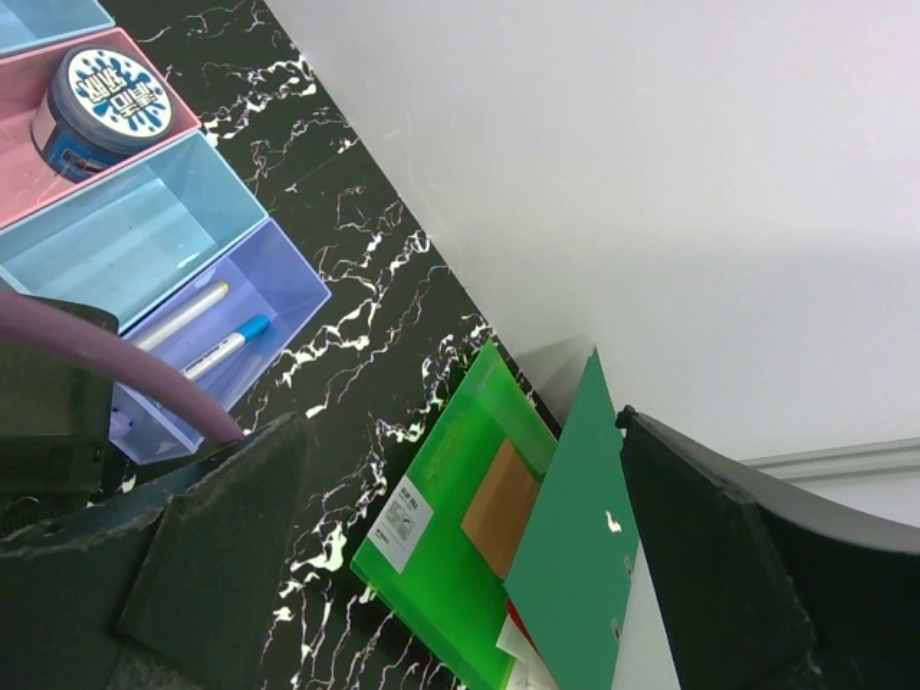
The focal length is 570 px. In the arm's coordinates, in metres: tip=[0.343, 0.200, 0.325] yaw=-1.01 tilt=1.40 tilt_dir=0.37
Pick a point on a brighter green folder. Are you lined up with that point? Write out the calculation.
Brighter green folder: at (417, 557)
Where the gripper would land, going straight down: (84, 531)
Error right in the image ≈ 0.273 m
Error up in the image ≈ 0.004 m
Image right, in the arm's axes = (cos(yaw), sin(yaw)) = (cos(-1.01), sin(-1.01)) = (0.532, -0.847)
Image up, in the arm's axes = (-sin(yaw), cos(yaw)) = (0.847, 0.532)
Move = error right × image right + error up × image up = 0.273 × (0.532, -0.847) + 0.004 × (0.847, 0.532) = (0.149, -0.229) m
Goal = tip + move = (0.343, 0.200) + (0.149, -0.229) = (0.492, -0.029) m
Distance to move = √(0.149² + (-0.229)²) = 0.273 m
Lined up (within 0.02 m)? 0.273 ≥ 0.02, so no
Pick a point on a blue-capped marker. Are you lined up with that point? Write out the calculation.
Blue-capped marker: at (260, 322)
Where the gripper would land, going straight down: (84, 531)
Error right in the image ≈ 0.082 m
Error up in the image ≈ 0.170 m
Image right, in the arm's axes = (cos(yaw), sin(yaw)) = (cos(-1.01), sin(-1.01)) = (0.532, -0.847)
Image up, in the arm's axes = (-sin(yaw), cos(yaw)) = (0.847, 0.532)
Move = error right × image right + error up × image up = 0.082 × (0.532, -0.847) + 0.170 × (0.847, 0.532) = (0.188, 0.021) m
Goal = tip + move = (0.343, 0.200) + (0.188, 0.021) = (0.531, 0.221) m
Distance to move = √(0.188² + 0.021²) = 0.189 m
Lined up (within 0.02 m)? 0.189 ≥ 0.02, so no
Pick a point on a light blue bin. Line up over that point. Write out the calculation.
Light blue bin: at (120, 243)
Where the gripper would land, going straight down: (84, 531)
Error right in the image ≈ -0.029 m (measured parallel to the ground, though from here the point appears right of the landing spot)
Error up in the image ≈ 0.191 m
Image right, in the arm's axes = (cos(yaw), sin(yaw)) = (cos(-1.01), sin(-1.01)) = (0.532, -0.847)
Image up, in the arm's axes = (-sin(yaw), cos(yaw)) = (0.847, 0.532)
Move = error right × image right + error up × image up = -0.029 × (0.532, -0.847) + 0.191 × (0.847, 0.532) = (0.146, 0.126) m
Goal = tip + move = (0.343, 0.200) + (0.146, 0.126) = (0.489, 0.326) m
Distance to move = √(0.146² + 0.126²) = 0.193 m
Lined up to begin with (within 0.02 m)? 0.193 ≥ 0.02, so no
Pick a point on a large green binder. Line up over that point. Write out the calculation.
Large green binder: at (567, 585)
Where the gripper would land, going straight down: (84, 531)
Error right in the image ≈ 0.373 m
Error up in the image ≈ -0.022 m
Image right, in the arm's axes = (cos(yaw), sin(yaw)) = (cos(-1.01), sin(-1.01)) = (0.532, -0.847)
Image up, in the arm's axes = (-sin(yaw), cos(yaw)) = (0.847, 0.532)
Move = error right × image right + error up × image up = 0.373 × (0.532, -0.847) + (-0.022) × (0.847, 0.532) = (0.180, -0.328) m
Goal = tip + move = (0.343, 0.200) + (0.180, -0.328) = (0.523, -0.128) m
Distance to move = √(0.180² + (-0.328)²) = 0.374 m
Lined up to begin with (within 0.02 m)? 0.374 ≥ 0.02, so no
